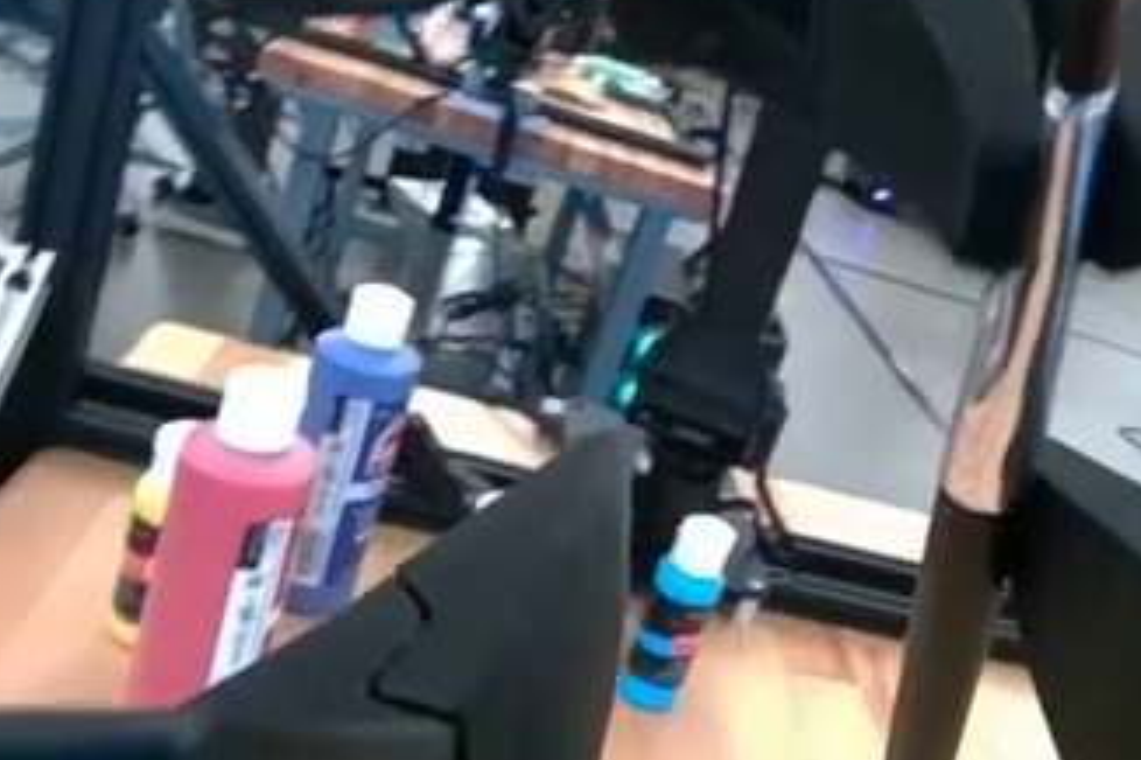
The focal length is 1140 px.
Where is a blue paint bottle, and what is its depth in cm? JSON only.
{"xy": [694, 572], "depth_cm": 56.9}
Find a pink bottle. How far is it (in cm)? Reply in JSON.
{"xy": [250, 467], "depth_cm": 40.9}
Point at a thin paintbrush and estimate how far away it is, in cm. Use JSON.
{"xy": [995, 432], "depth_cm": 9.4}
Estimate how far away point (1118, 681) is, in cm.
8.2
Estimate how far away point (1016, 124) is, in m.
0.08
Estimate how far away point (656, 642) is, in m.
0.57
